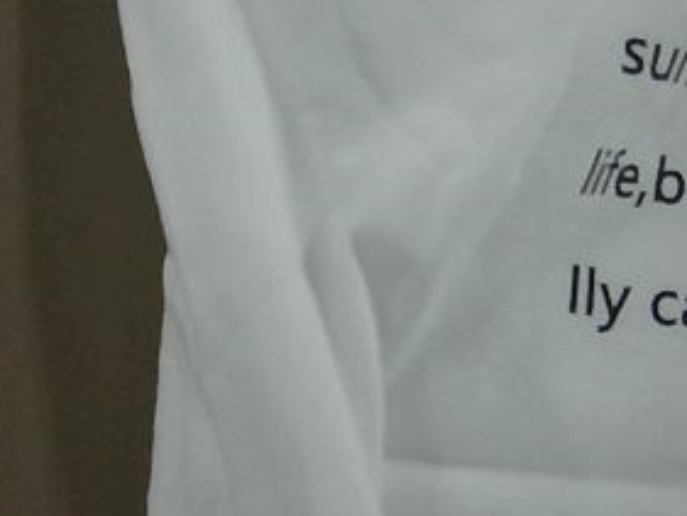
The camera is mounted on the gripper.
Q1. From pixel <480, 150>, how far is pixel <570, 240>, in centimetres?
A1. I get 2.5 centimetres.

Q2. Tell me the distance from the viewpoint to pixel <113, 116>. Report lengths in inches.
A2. Depth: 7.7 inches.

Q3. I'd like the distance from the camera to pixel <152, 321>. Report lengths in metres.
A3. Approximately 0.194 metres.

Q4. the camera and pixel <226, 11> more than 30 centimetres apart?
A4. No.

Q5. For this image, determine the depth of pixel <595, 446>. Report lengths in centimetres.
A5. It's 20.3 centimetres away.

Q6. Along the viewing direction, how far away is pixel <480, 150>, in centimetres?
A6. It's 19.6 centimetres away.

